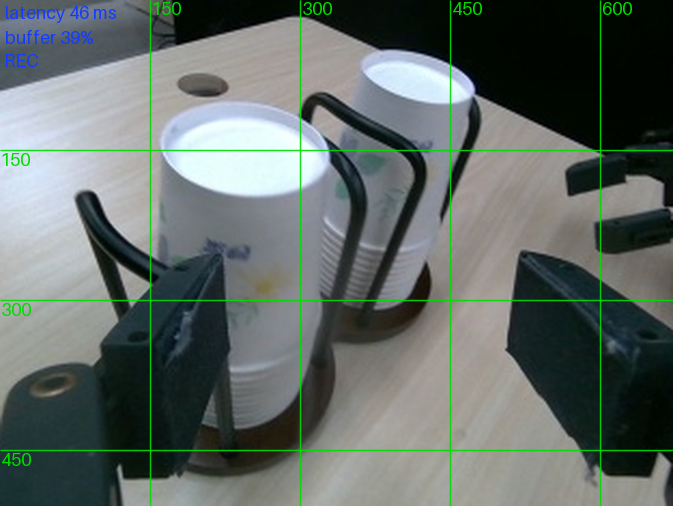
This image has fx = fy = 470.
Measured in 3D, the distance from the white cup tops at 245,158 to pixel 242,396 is ten centimetres.
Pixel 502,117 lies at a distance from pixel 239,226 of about forty-seven centimetres.
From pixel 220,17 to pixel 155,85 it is one hundred four centimetres.
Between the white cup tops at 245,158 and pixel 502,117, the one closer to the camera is the white cup tops at 245,158.
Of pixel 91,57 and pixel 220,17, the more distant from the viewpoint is pixel 91,57.
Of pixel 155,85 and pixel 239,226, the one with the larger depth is pixel 155,85.
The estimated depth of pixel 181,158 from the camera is fifteen centimetres.
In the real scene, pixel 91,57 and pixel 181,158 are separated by one hundred ninety-six centimetres, point to point.
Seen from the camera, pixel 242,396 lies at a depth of twenty centimetres.
